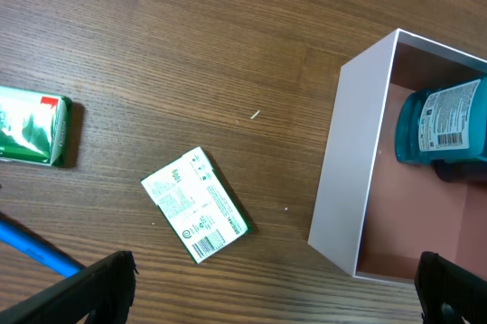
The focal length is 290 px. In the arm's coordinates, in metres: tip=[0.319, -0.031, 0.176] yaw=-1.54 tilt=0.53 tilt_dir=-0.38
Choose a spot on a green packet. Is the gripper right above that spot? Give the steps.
Green packet: pixel (28, 115)
Where the gripper would land: (231, 205)
Error right in the picture ≈ -0.153 m
Error up in the picture ≈ 0.071 m
Picture right, in the arm's axes = (cos(yaw), sin(yaw)) = (cos(-1.54), sin(-1.54)) = (0.031, -1.000)
Picture up, in the arm's axes = (-sin(yaw), cos(yaw)) = (1.000, 0.031)
Move = error right × picture right + error up × picture up = -0.153 × (0.031, -1.000) + 0.071 × (1.000, 0.031) = (0.066, 0.155) m
New position = tip + move = (0.319, -0.031) + (0.066, 0.155) = (0.385, 0.124) m
Length of the move = √(0.066² + 0.155²) = 0.168 m
Lined up (within 0.02 m)? 0.168 ≥ 0.02, so no
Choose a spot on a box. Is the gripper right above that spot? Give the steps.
Box: pixel (394, 214)
Where the gripper would land: (231, 205)
Error right in the picture ≈ 0.182 m
Error up in the picture ≈ -0.016 m
Picture right, in the arm's axes = (cos(yaw), sin(yaw)) = (cos(-1.54), sin(-1.54)) = (0.031, -1.000)
Picture up, in the arm's axes = (-sin(yaw), cos(yaw)) = (1.000, 0.031)
Move = error right × picture right + error up × picture up = 0.182 × (0.031, -1.000) + (-0.016) × (1.000, 0.031) = (-0.010, -0.182) m
New position = tip + move = (0.319, -0.031) + (-0.010, -0.182) = (0.309, -0.213) m
Length of the move = √((-0.010)² + (-0.182)²) = 0.182 m
Lined up (within 0.02 m)? 0.182 ≥ 0.02, so no
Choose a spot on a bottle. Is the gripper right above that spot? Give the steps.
Bottle: pixel (482, 120)
Where the gripper would land: (231, 205)
Error right in the picture ≈ 0.181 m
Error up in the picture ≈ 0.071 m
Picture right, in the arm's axes = (cos(yaw), sin(yaw)) = (cos(-1.54), sin(-1.54)) = (0.031, -1.000)
Picture up, in the arm's axes = (-sin(yaw), cos(yaw)) = (1.000, 0.031)
Move = error right × picture right + error up × picture up = 0.181 × (0.031, -1.000) + 0.071 × (1.000, 0.031) = (0.077, -0.179) m
New position = tip + move = (0.319, -0.031) + (0.077, -0.179) = (0.396, -0.210) m
Length of the move = √(0.077² + (-0.179)²) = 0.195 m
Lined up (within 0.02 m)? 0.195 ≥ 0.02, so no
